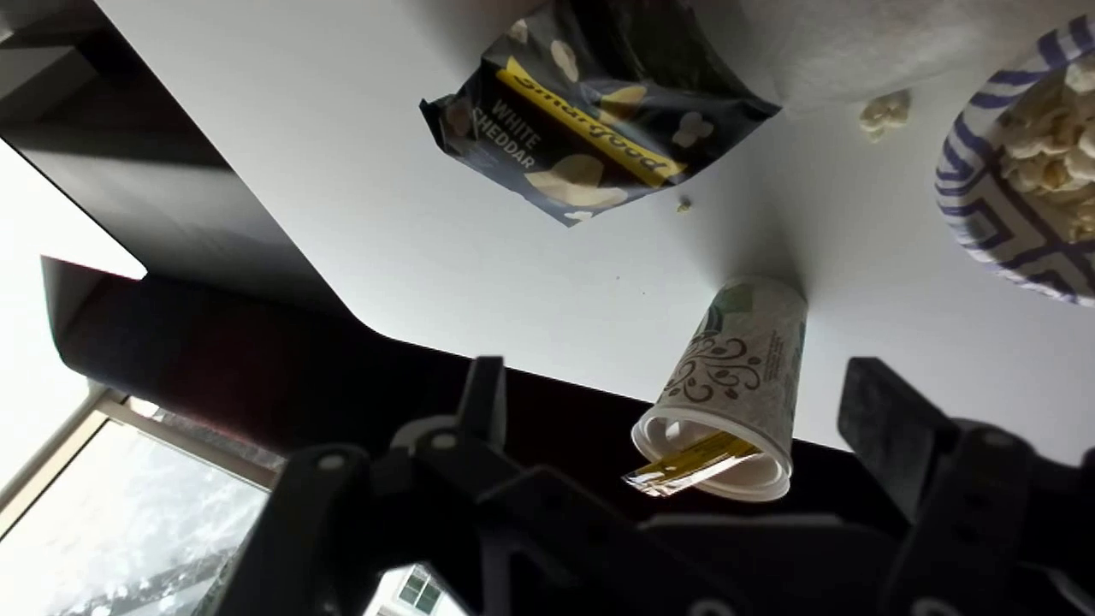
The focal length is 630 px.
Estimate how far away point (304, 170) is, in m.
0.541
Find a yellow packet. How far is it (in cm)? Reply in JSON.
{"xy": [697, 462], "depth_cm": 35.7}
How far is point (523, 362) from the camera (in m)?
0.658
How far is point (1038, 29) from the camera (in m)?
0.224
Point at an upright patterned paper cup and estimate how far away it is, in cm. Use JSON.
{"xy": [741, 358], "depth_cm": 35.7}
